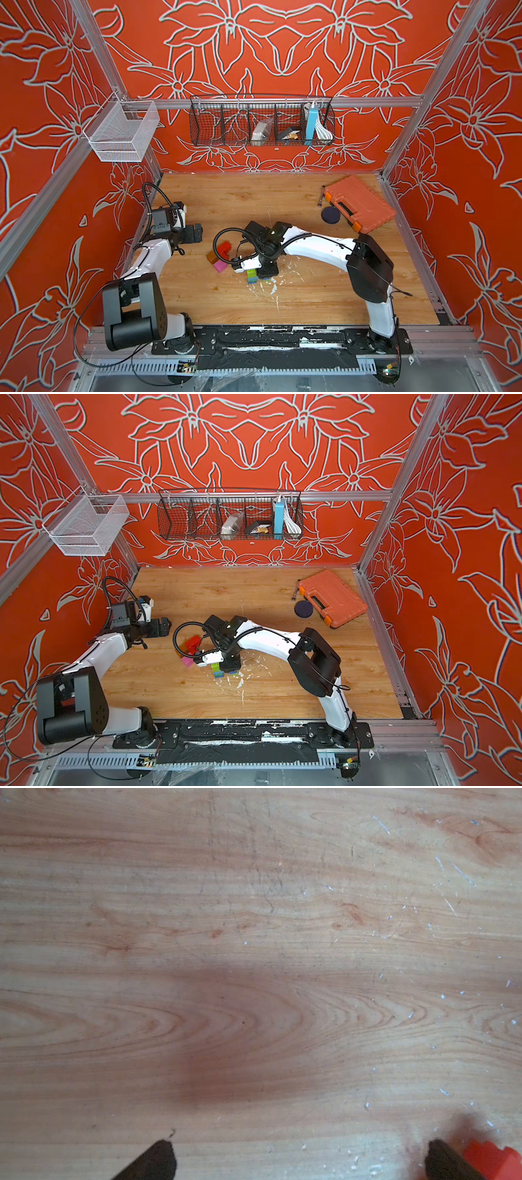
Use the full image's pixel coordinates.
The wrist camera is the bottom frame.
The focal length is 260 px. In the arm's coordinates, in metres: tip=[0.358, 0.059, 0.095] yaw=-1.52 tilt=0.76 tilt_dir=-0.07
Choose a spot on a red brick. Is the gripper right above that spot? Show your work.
Red brick: pixel (502, 1170)
Spot straight below the gripper: (284, 1124)
Offset right in the image ≈ 0.128 m
Offset up in the image ≈ -0.023 m
Image right, in the arm's axes = (cos(yaw), sin(yaw)) = (cos(-1.52), sin(-1.52)) = (0.051, -0.999)
Image up, in the arm's axes = (-sin(yaw), cos(yaw)) = (0.999, 0.051)
Move = offset right × image right + offset up × image up = 0.128 × (0.051, -0.999) + (-0.023) × (0.999, 0.051) = (-0.016, -0.129) m
Goal = tip + move = (0.358, 0.059) + (-0.016, -0.129) = (0.342, -0.070) m
Distance to move = √((-0.016)² + (-0.129)²) = 0.130 m
Lined up (within 0.02 m)? 0.130 ≥ 0.02, so no
